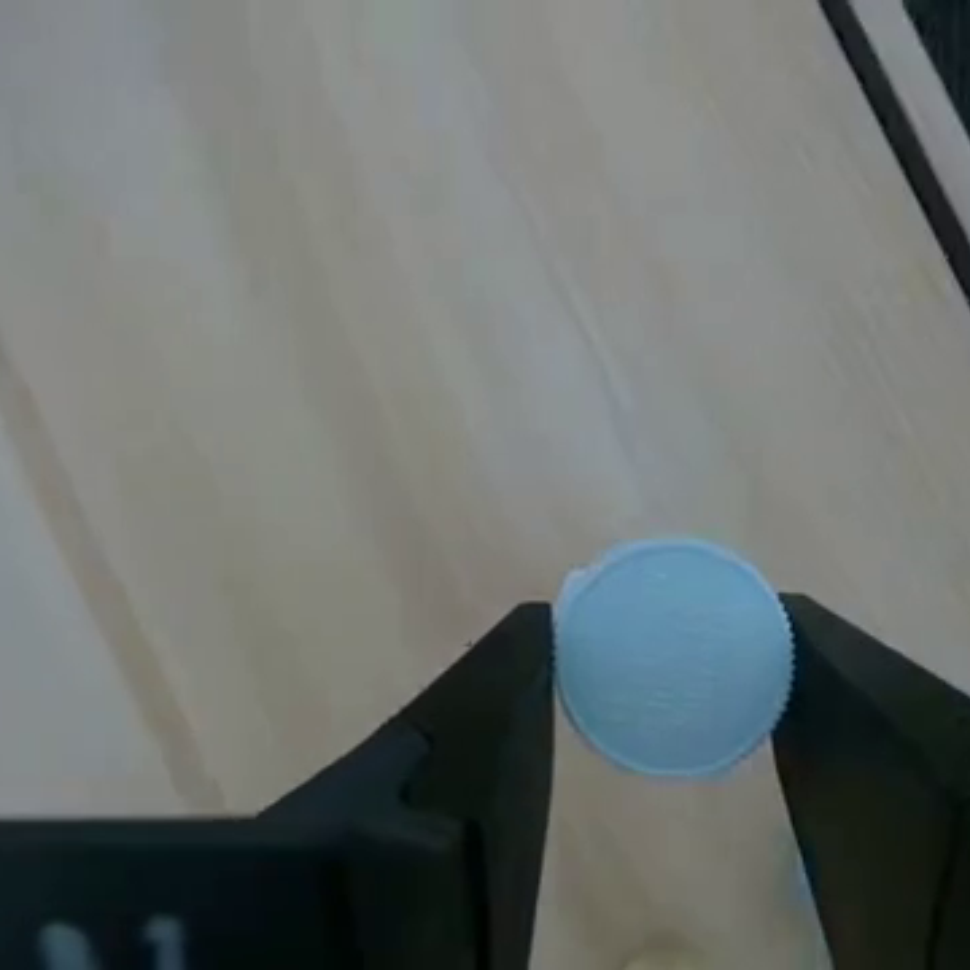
How far is the bottle from the end of the gripper fingers? Use a full sentence.

The distance separating the bottle from the fingertips is 1.6 centimetres.

